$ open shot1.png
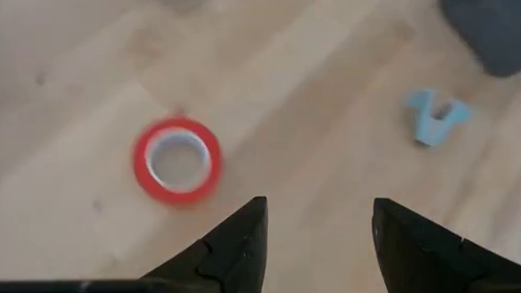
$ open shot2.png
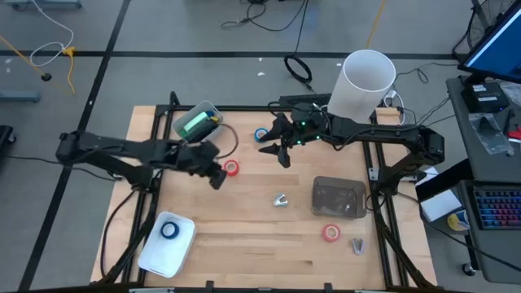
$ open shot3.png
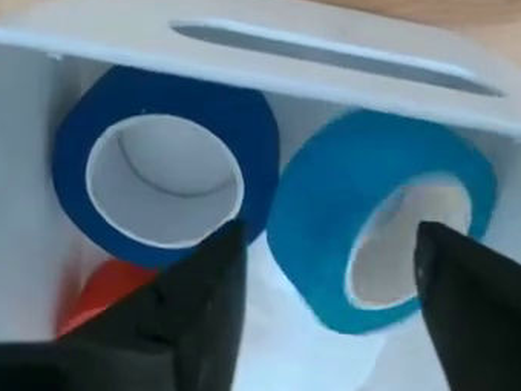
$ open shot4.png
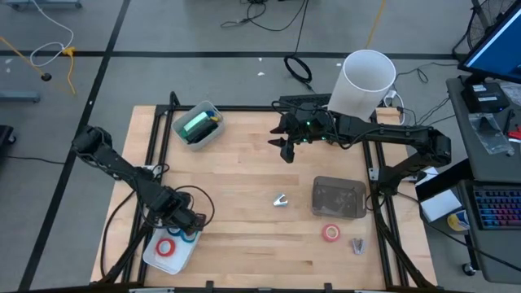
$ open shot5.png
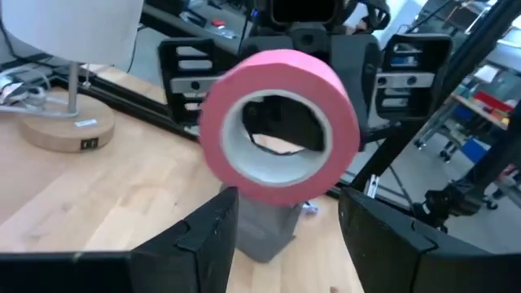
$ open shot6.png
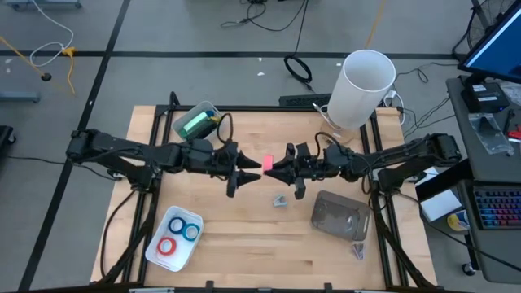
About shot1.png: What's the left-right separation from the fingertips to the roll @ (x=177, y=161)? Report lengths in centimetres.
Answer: left 9.4
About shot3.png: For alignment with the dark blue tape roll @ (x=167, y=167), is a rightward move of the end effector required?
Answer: No.
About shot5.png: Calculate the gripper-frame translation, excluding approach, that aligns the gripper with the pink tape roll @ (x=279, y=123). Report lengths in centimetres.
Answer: left 0.1; up 1.9
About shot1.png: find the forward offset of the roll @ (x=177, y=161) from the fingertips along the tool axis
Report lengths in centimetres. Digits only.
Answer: 13.9
